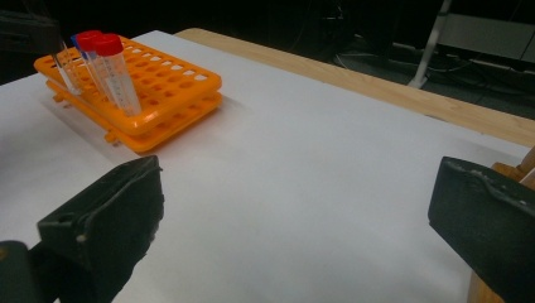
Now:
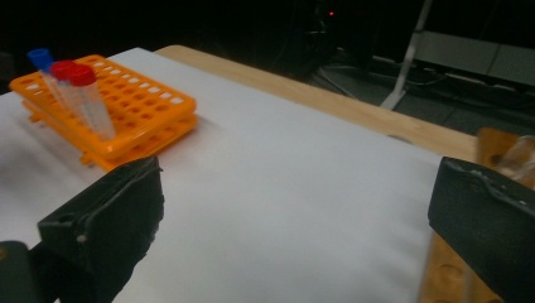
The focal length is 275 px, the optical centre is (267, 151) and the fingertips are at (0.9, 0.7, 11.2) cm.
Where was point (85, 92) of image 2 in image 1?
[111, 63]
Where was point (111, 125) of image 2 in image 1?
[137, 100]
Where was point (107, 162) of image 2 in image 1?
[132, 139]
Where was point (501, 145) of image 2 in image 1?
out of view
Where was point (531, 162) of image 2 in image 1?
out of view
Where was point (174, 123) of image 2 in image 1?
[199, 100]
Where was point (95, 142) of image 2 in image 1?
[120, 118]
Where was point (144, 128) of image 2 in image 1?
[168, 105]
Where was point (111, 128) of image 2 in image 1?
[137, 102]
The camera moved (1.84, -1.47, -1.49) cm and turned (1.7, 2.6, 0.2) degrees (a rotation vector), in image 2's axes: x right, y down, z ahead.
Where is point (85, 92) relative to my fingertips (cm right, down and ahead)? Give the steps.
In image 1: (111, 63)
Lens distortion: small
Corrected for the turn = (111, 63) rotated by (-1.7, -2.6, -0.2) degrees = (95, 70)
Shift in y = 70 - 92 = -22 px
Pixels from centre = 70 - 151 = -81 px
Depth = (focal length · move down - pixels from centre · move ahead) / shift = (275 · (-1.47) - (-81) · (-1.49)) / (-22) = (-404.25 - 120.69) / (-22) = -524.94 / (-22) = 23.9 cm
Right of the camera ≈ -16.0 cm
Down from the camera ≈ -5.1 cm
Offset = (right, down, depth) - fingertips = (-16.0, -5.1, 23.9) - (0.9, 0.7, 11.2) = (-16.9, -5.8, 12.7) cm
If I closed now, would that point be between the fingertips? no
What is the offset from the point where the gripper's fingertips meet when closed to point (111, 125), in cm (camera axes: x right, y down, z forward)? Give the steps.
In image 1: (137, 100)
Lens distortion: small
Corrected for the turn = (137, 100) rotated by (-1.7, -2.6, -0.2) degrees = (122, 108)
Shift in y = 108 - 125 = -17 px
Pixels from centre = 108 - 151 = -43 px
Depth = (focal length · move down - pixels from centre · move ahead) / shift = (275 · (-1.47) - (-43) · (-1.49)) / (-17) = (-404.25 - 64.07) / (-17) = -468.32 / (-17) = 27.5 cm
Right of the camera = (x - centre x) · depth / focal length = (111 - 267) · 27.5 / 275 = -15.6 cm
Down from the camera = (y - centre y) · depth / focal length = (125 - 151) · 27.5 / 275 = -2.6 cm
Offset = (right, down, depth) - fingertips = (-15.6, -2.6, 27.5) - (0.9, 0.7, 11.2) = (-16.5, -3.3, 16.3) cm
If I closed now, would that point be between the fingertips? no
